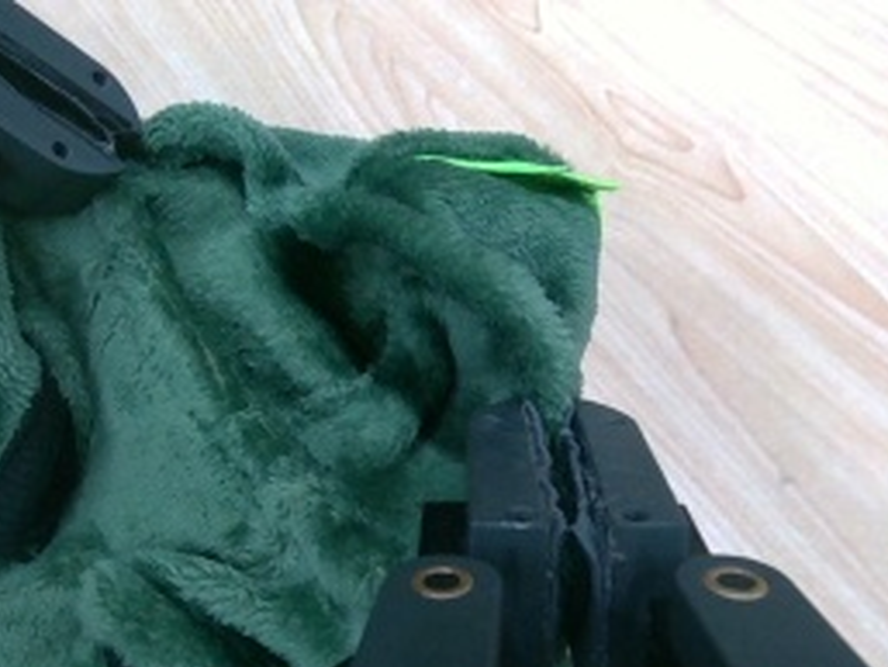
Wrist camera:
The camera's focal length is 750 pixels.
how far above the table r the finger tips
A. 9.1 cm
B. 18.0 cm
A.

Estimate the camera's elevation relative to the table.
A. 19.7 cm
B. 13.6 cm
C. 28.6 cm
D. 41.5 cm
A.

